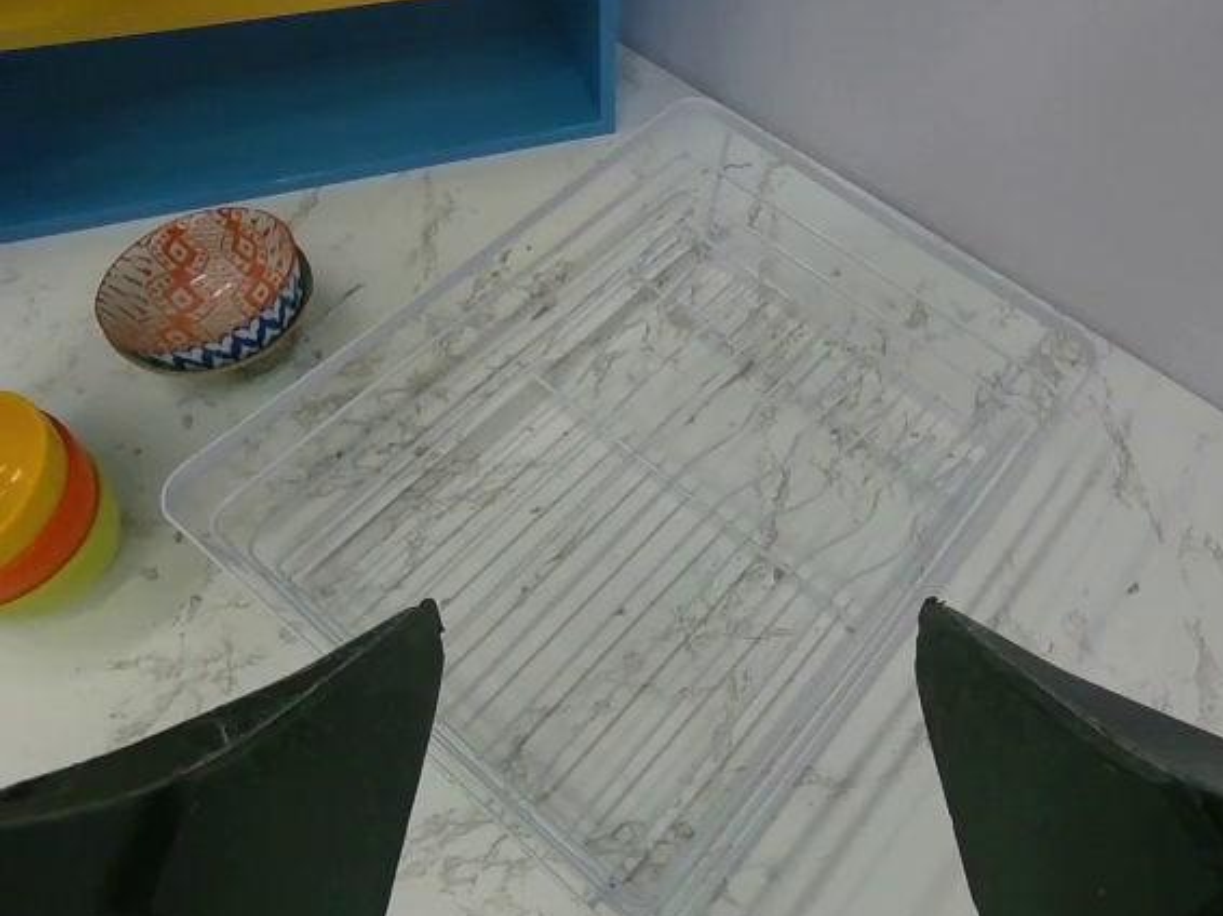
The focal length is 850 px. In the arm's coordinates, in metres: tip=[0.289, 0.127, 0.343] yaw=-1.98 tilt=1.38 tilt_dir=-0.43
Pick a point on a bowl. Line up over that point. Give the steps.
Bowl: at (31, 446)
Where the gripper would land: (623, 867)
Error right in the picture ≈ -0.301 m
Error up in the picture ≈ 0.181 m
Picture right, in the arm's axes = (cos(yaw), sin(yaw)) = (cos(-1.98), sin(-1.98)) = (-0.398, -0.917)
Picture up, in the arm's axes = (-sin(yaw), cos(yaw)) = (0.917, -0.398)
Move = error right * picture right + error up * picture up = -0.301 * (-0.398, -0.917) + 0.181 * (0.917, -0.398) = (0.286, 0.204) m
Target = tip + move = (0.289, 0.127) + (0.286, 0.204) = (0.575, 0.331) m
Distance to move = sqrt(0.286^2 + 0.204^2) = 0.351 m
Already lined up (within 0.02 m)? 0.351 >= 0.02, so no
